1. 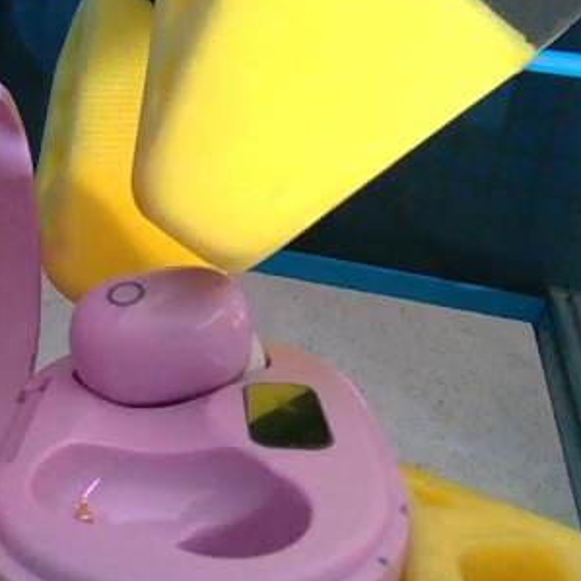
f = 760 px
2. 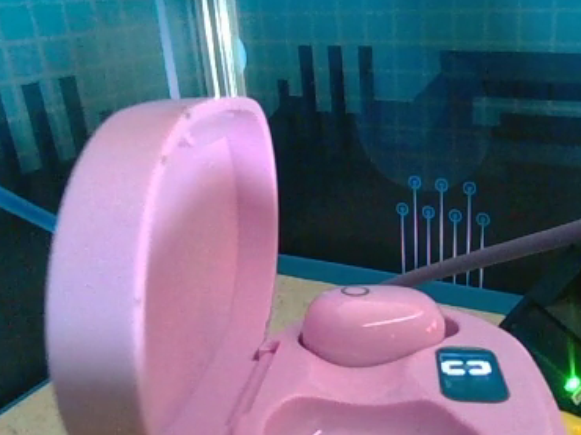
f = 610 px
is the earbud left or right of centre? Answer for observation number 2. right
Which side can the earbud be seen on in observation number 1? left
